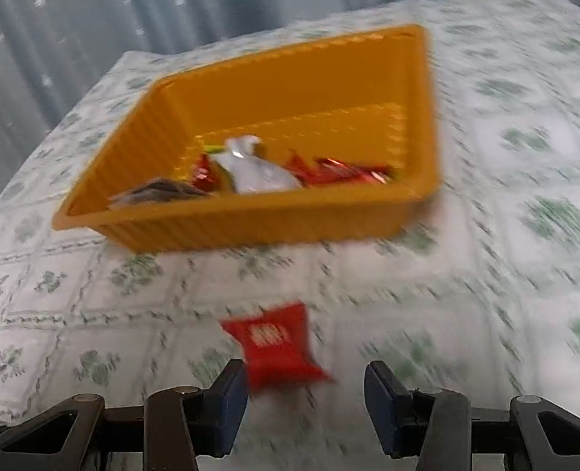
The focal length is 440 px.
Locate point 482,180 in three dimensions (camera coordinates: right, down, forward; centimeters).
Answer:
(13.1, -3.9, 28.9)

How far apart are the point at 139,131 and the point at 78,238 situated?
0.12m

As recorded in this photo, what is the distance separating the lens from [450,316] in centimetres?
22.3

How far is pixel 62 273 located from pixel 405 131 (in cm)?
31.4

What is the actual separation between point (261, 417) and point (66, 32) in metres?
0.88

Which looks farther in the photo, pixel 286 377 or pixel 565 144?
pixel 565 144

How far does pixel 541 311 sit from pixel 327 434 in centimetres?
12.5

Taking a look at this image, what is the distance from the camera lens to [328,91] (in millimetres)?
389

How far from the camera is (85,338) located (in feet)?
0.97

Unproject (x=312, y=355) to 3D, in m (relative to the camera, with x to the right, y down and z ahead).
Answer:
(0.011, 0.063, 0.231)

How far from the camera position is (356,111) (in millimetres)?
391

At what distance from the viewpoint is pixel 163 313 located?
291 mm

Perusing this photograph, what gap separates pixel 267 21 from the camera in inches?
29.87

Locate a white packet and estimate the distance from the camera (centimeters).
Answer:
(256, 171), 32.5 centimeters

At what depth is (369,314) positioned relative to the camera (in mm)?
241

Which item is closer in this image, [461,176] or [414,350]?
[414,350]

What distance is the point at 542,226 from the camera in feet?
0.80

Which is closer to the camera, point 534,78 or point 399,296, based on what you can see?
point 399,296
